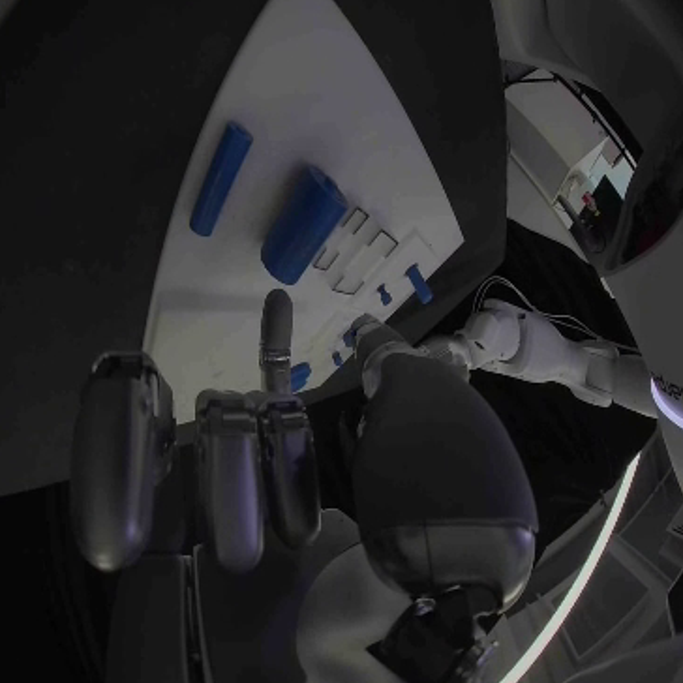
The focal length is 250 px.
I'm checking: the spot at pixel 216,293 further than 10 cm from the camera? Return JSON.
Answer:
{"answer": true}
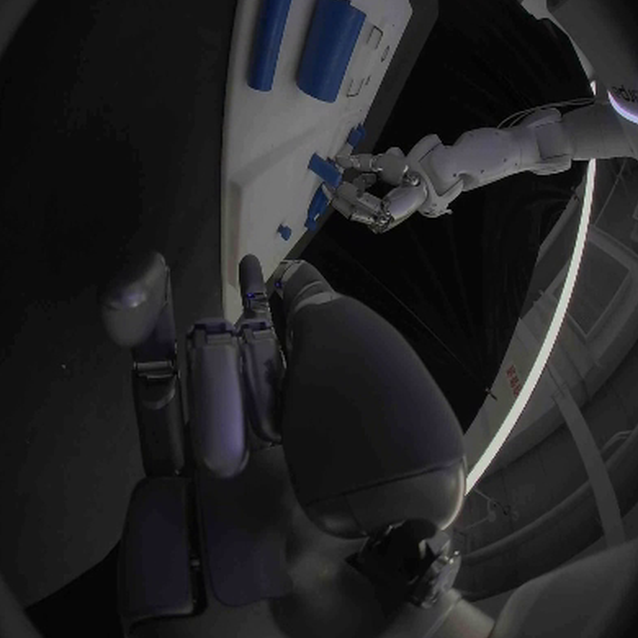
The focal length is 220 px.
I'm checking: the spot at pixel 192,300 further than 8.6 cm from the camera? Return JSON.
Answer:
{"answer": true}
